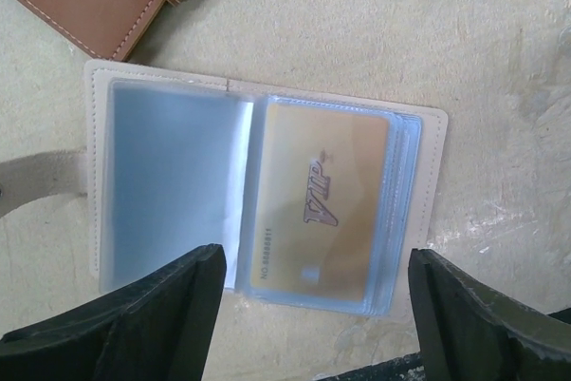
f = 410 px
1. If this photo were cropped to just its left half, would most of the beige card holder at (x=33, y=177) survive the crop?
Yes.
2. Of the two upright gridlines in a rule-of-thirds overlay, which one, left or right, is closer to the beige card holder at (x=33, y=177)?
Left.
